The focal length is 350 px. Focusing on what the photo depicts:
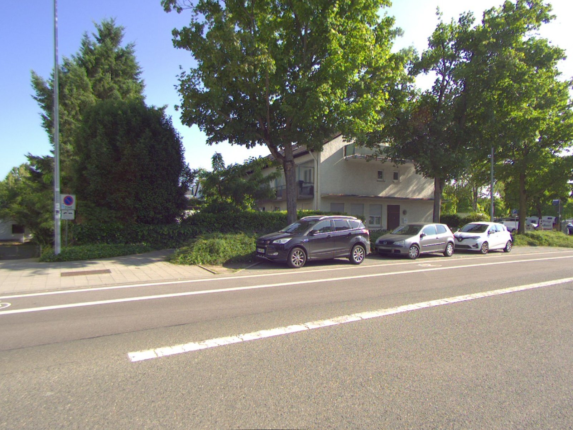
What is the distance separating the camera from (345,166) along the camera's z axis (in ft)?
89.7

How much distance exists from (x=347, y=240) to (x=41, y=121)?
90.2 ft

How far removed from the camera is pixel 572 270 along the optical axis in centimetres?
1034

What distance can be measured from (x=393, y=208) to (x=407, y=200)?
173 centimetres

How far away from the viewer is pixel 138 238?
49.2ft

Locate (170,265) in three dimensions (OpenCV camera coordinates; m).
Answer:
(-3.62, 1.51, 10.82)

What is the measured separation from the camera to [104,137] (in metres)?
16.4

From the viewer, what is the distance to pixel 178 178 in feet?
53.1

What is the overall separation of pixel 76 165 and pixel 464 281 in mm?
14352

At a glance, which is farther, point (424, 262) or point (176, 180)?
point (176, 180)

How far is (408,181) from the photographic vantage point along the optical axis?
3008 centimetres

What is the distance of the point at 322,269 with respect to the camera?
1050cm

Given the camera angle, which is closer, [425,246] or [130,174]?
[130,174]

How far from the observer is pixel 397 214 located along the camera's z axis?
29.6 metres

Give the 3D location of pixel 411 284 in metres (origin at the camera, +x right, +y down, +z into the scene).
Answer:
(2.76, 1.48, 7.93)

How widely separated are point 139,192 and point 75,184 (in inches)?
100

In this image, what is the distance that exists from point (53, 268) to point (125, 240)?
4.97 metres

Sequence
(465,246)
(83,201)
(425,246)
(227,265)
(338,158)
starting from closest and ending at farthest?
(227,265), (83,201), (425,246), (465,246), (338,158)

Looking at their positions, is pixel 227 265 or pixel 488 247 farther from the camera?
pixel 488 247

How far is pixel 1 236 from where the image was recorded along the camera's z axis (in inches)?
2204

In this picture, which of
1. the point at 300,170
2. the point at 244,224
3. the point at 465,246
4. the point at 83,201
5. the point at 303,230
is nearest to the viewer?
the point at 303,230

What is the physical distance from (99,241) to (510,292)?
13.3m

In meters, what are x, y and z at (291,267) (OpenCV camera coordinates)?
(0.16, 1.58, 11.07)
